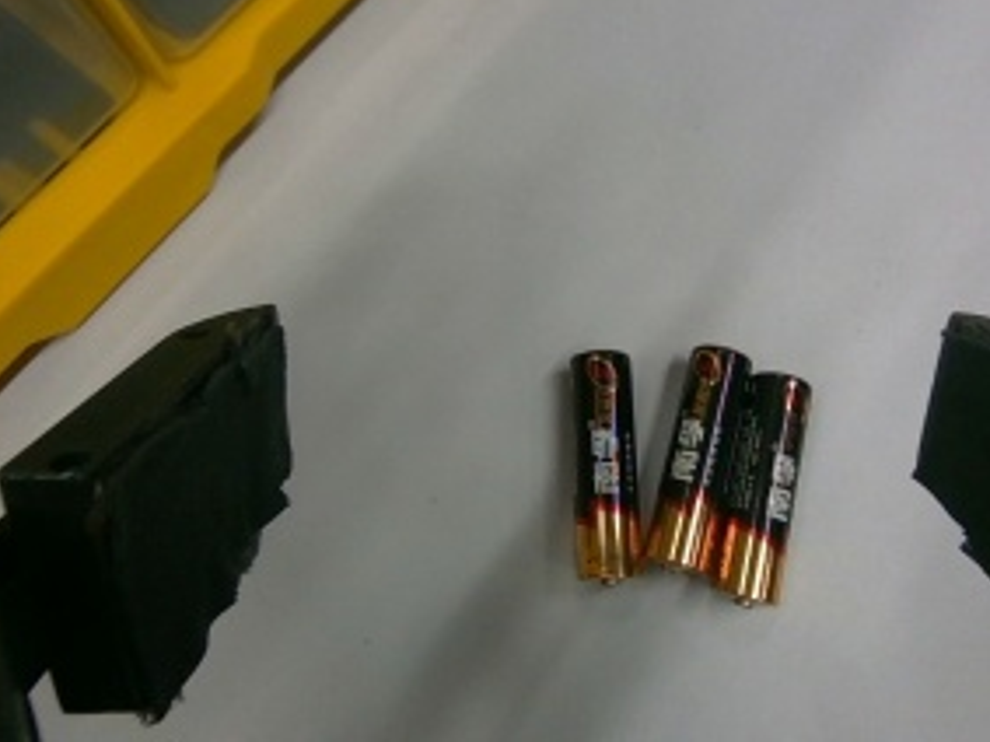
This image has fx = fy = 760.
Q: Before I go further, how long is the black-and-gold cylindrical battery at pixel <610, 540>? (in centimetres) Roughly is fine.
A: Approximately 5cm.
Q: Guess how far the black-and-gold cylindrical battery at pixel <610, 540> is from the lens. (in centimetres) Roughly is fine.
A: Approximately 16cm.
